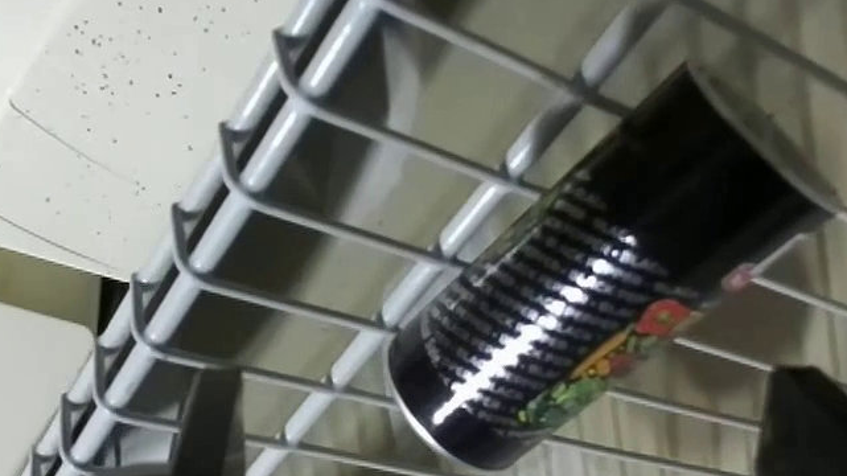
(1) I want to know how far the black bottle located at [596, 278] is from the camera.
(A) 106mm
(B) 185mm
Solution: (B)
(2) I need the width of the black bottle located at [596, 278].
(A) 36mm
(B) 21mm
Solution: (A)
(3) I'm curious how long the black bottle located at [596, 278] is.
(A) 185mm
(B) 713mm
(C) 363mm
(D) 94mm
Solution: (D)
